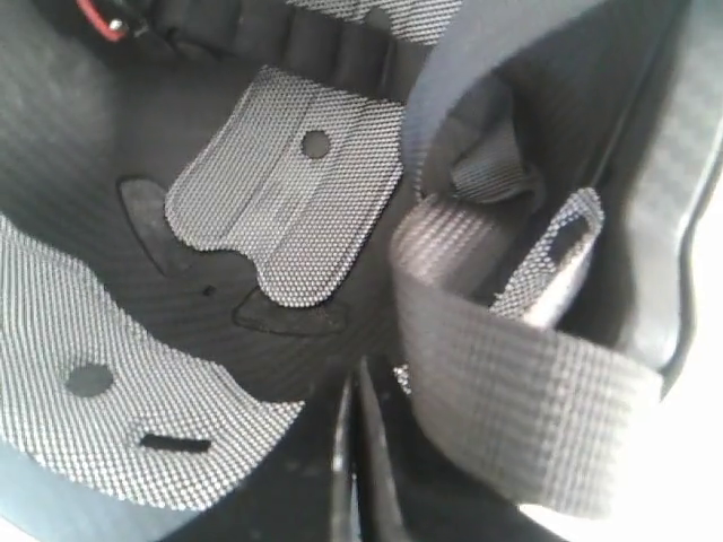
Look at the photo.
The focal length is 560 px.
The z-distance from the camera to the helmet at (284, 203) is 21.0 centimetres.
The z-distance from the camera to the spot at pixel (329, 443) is 8.2 centimetres.
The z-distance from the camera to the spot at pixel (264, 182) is 21.2 centimetres.
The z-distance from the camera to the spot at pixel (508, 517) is 6.4 centimetres.
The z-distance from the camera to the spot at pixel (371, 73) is 21.3 centimetres.
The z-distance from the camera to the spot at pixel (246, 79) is 21.9 centimetres.
